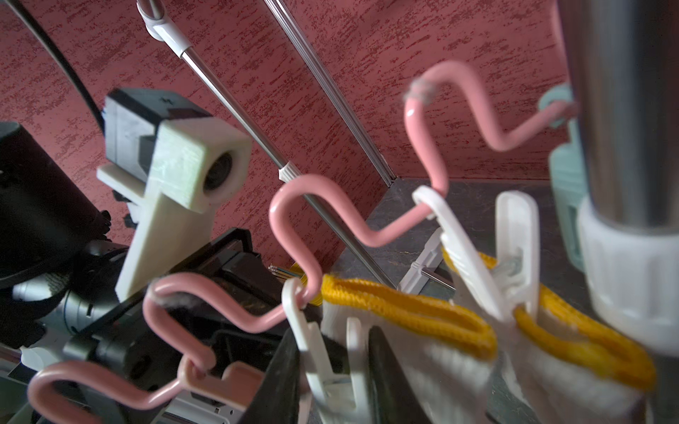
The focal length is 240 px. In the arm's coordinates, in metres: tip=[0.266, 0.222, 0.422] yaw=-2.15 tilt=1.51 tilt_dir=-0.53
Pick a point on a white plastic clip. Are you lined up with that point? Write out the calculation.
White plastic clip: at (307, 341)
Going straight down, the gripper lands at: (337, 343)
Error right in the image ≈ 0.000 m
Error up in the image ≈ -0.009 m
Image right, in the arm's axes = (cos(yaw), sin(yaw)) = (cos(-2.15), sin(-2.15)) = (-0.547, -0.837)
Image up, in the arm's axes = (-sin(yaw), cos(yaw)) = (0.837, -0.547)
Move = error right * image right + error up * image up = 0.000 * (-0.547, -0.837) + (-0.009) * (0.837, -0.547) = (-0.008, 0.005) m
Target = tip + move = (0.266, 0.222) + (-0.008, 0.005) = (0.258, 0.227) m
Length of the move = sqrt((-0.008)^2 + 0.005^2) = 0.009 m
Lined up (within 0.02 m)? 0.009 < 0.02, so yes
